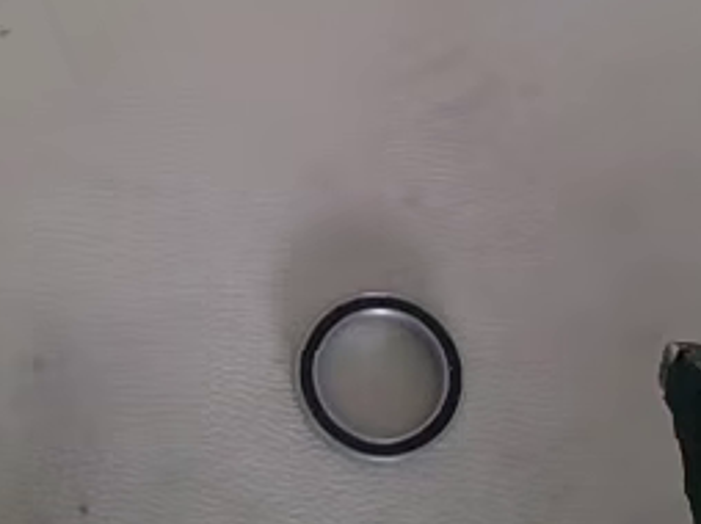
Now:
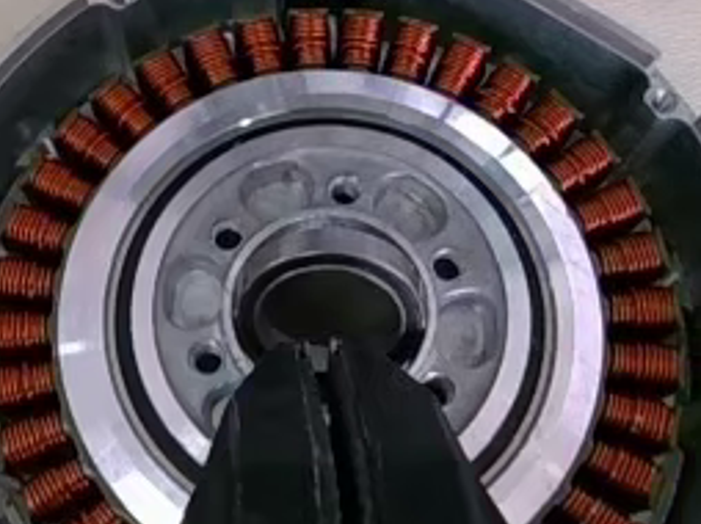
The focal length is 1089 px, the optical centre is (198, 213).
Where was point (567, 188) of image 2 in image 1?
out of view
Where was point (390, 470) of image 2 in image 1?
on the gripper
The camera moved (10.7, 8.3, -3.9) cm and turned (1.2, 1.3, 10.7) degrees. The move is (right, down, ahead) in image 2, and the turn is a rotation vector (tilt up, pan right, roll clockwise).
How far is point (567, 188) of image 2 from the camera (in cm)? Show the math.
Same point in image 1: out of view, so can't triangulate
Depth ≈ 11.9 cm
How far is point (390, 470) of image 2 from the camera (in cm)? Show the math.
Same point in image 1: it moves with the camera, so can't triangulate
Depth ≈ 7.6 cm
